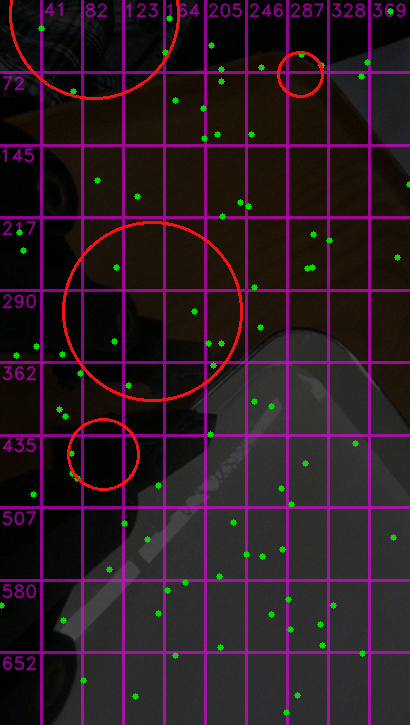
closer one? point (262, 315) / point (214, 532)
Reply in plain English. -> Point (214, 532).
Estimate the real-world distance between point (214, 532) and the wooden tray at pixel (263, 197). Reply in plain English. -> Looks like 150 mm.
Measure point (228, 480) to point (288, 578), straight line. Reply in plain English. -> The distance is about 39 mm.
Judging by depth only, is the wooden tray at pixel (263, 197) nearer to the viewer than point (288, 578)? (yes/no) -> no
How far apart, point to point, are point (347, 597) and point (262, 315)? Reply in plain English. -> approx 111 mm
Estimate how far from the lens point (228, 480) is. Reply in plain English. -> Depth: 130 mm.
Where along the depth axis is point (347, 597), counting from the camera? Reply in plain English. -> Close to 133 mm.
